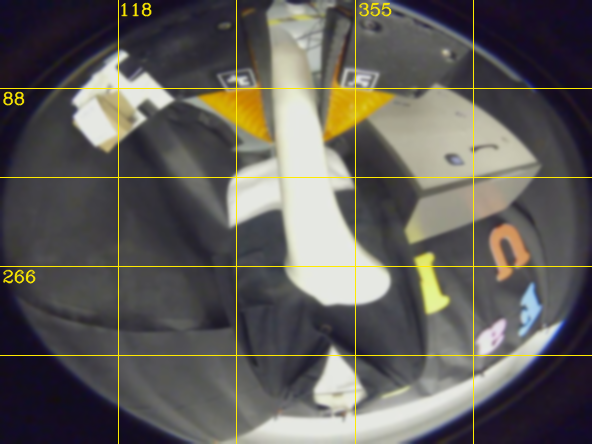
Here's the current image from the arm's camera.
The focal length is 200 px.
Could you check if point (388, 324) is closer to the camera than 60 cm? yes
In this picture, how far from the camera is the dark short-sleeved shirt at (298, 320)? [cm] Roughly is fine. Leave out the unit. 38
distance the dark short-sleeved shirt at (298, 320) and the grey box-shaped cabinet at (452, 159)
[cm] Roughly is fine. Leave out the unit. 52
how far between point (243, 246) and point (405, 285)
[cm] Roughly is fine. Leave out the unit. 39
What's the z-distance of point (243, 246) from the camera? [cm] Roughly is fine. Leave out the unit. 46
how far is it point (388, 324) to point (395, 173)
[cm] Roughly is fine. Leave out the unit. 36
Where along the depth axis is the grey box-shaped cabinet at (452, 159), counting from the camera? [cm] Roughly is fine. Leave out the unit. 30
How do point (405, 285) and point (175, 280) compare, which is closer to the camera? point (405, 285)
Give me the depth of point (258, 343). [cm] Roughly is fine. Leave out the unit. 38
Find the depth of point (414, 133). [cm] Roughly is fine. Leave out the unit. 36
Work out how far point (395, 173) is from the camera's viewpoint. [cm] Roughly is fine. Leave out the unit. 38
